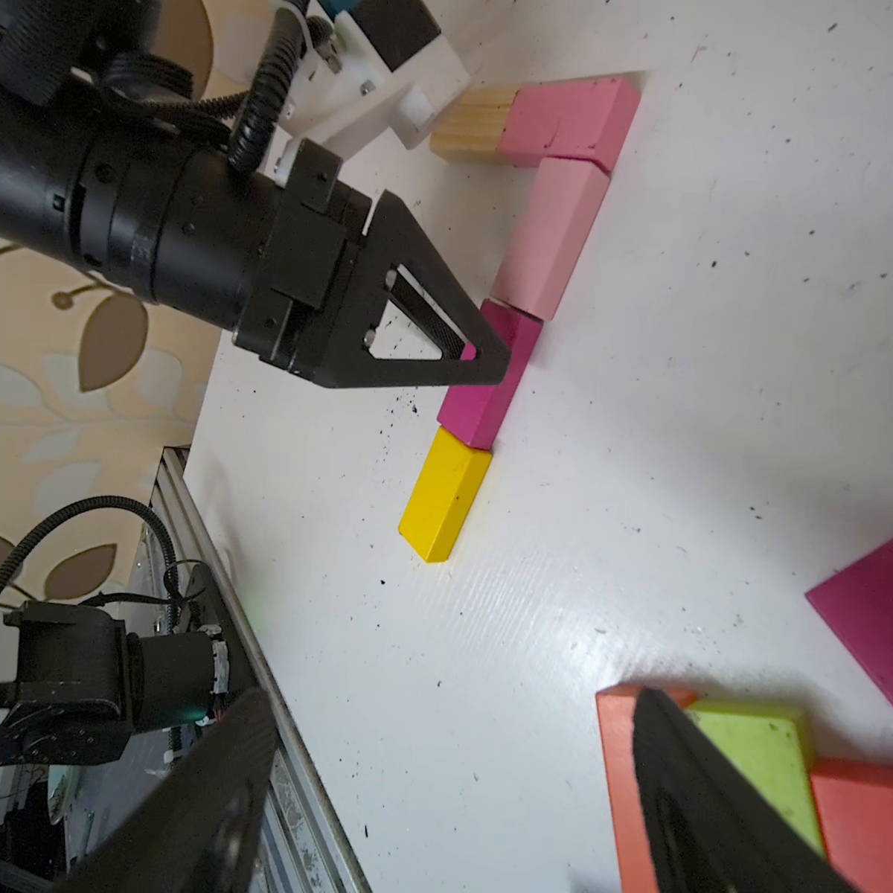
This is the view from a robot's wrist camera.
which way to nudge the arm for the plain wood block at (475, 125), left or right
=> right
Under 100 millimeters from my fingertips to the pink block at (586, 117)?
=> no
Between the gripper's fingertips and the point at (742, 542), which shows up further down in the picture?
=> the gripper's fingertips
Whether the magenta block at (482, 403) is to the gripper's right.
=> yes
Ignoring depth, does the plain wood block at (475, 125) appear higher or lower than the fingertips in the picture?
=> higher
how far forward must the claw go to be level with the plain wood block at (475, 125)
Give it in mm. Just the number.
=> 231
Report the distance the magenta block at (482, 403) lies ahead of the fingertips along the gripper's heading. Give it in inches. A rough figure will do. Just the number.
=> 6
